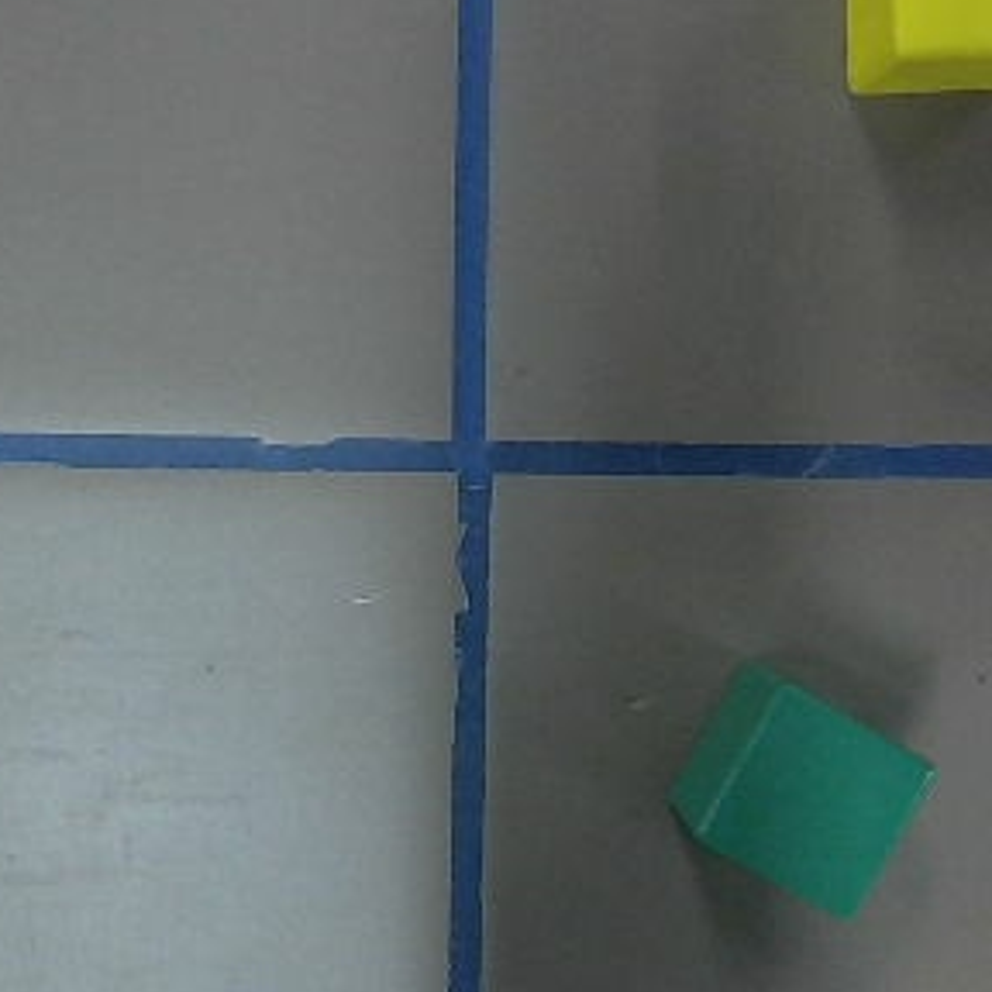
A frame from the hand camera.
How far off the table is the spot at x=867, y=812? Approximately 5.2 cm
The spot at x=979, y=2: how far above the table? Approximately 4.9 cm
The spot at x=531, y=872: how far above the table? Approximately 0.0 cm
